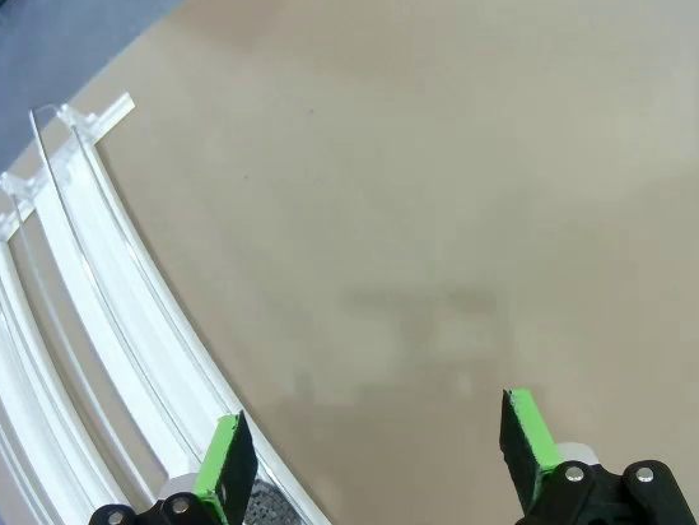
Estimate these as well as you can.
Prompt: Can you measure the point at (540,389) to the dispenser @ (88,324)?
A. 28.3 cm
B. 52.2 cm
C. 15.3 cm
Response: A

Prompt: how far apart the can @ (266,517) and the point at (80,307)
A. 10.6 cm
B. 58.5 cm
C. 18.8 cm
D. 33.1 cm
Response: C

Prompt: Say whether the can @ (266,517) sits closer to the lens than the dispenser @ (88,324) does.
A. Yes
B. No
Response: A

